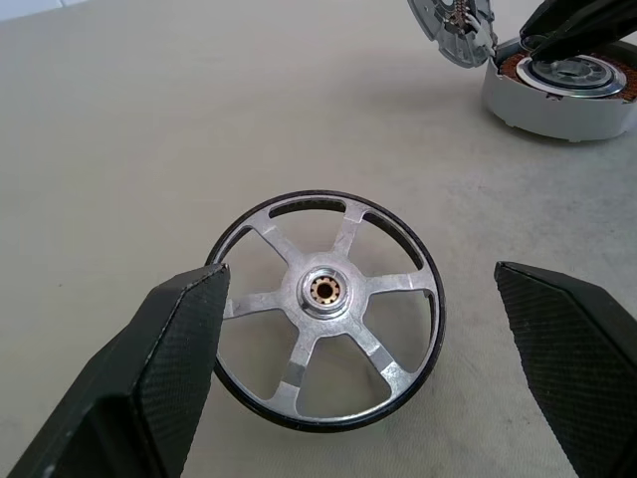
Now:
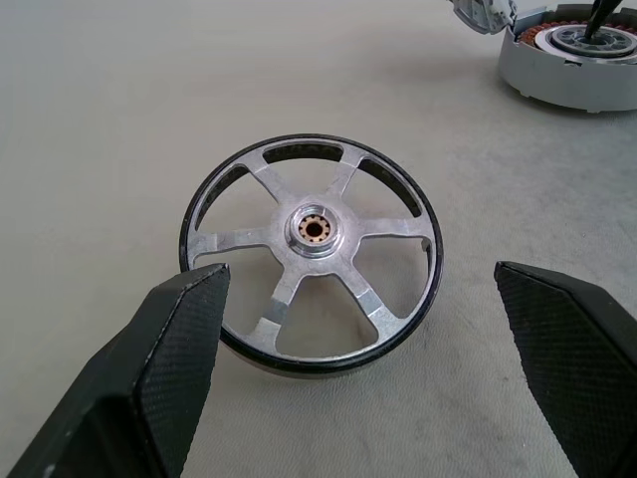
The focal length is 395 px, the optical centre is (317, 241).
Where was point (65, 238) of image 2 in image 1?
[74, 295]
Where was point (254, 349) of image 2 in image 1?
[276, 412]
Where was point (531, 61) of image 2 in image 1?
[515, 94]
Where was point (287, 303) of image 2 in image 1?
[304, 365]
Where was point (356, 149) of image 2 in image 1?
[358, 204]
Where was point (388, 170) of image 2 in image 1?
[389, 223]
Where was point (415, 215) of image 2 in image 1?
[417, 266]
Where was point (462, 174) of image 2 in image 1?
[455, 210]
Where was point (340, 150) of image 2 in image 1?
[343, 205]
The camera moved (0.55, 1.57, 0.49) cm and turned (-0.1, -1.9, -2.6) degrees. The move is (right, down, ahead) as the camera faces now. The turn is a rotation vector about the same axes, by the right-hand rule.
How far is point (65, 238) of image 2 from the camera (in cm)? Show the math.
Match in image 1: (74, 295)
Lens distortion: small
Corrected for the turn = (74, 295) rotated by (0.1, 1.9, 2.6) degrees = (90, 283)
Parallax in y = 283 - 238 = 45 px
Pixels from centre = 283 - 241 = 42 px
Depth = (focal length · move down - pixels from centre · move ahead) / parallax = (395 · 1.57 - 42 · 0.49) / 45 = (620.15 - 20.58) / 45 = 599.57 / 45 = 13.3 cm
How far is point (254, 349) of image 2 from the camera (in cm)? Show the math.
Match in image 1: (276, 412)
Lens distortion: small
Corrected for the turn = (276, 412) rotated by (0.1, 1.9, 2.6) degrees = (282, 409)
Parallax in y = 409 - 349 = 60 px
Pixels from centre = 409 - 241 = 168 px
Depth = (focal length · move down - pixels from centre · move ahead) / parallax = (395 · 1.57 - 168 · 0.49) / 60 = (620.15 - 82.32) / 60 = 537.83 / 60 = 9.0 cm
